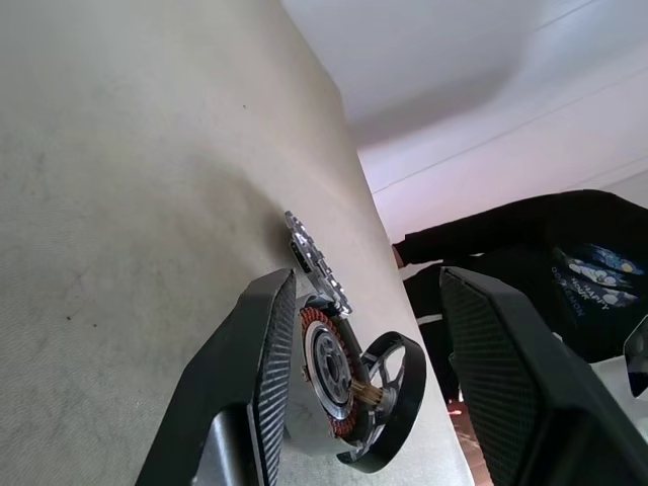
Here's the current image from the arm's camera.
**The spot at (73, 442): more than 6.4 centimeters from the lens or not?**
yes

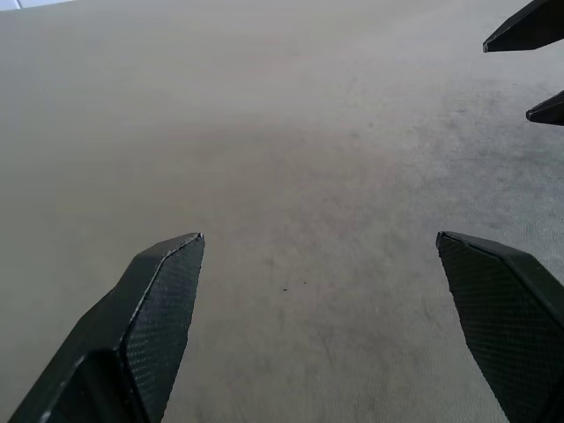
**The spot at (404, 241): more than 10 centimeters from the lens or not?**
yes

